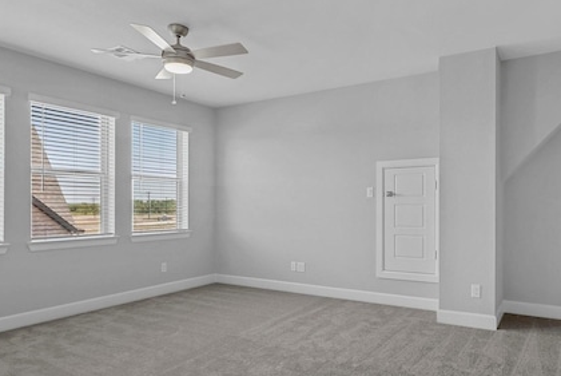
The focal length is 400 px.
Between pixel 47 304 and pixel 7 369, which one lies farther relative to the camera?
pixel 47 304

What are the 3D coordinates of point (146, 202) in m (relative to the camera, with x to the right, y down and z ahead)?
(-1.81, 0.22, 5.76)

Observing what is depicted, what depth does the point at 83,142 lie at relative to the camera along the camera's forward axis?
5.10m

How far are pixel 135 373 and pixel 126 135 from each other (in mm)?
3308

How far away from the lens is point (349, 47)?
4.05 meters

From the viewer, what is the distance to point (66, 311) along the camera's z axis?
4.71 metres

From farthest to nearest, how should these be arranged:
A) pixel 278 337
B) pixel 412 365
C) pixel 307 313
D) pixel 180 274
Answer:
pixel 180 274, pixel 307 313, pixel 278 337, pixel 412 365

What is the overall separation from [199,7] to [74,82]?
2371mm

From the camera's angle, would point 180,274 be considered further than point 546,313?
Yes

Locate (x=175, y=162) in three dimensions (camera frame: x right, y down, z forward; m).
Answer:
(-1.51, -0.35, 6.18)

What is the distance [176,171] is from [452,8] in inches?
171

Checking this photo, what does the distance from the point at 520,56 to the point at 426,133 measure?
48.3 inches

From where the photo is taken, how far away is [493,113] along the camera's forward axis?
12.6ft

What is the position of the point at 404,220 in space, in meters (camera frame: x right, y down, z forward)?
(1.53, 0.40, 4.77)

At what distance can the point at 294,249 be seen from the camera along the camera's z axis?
18.8 feet

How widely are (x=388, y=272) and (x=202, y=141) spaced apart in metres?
3.52

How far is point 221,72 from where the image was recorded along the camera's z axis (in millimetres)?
3820

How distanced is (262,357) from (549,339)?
263 centimetres

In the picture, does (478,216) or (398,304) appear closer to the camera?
(478,216)

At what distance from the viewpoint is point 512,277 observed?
4261 mm

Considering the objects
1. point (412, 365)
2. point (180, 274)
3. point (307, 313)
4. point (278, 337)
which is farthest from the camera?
point (180, 274)

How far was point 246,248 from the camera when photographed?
20.5 ft

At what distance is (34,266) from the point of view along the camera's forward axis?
4.52 metres
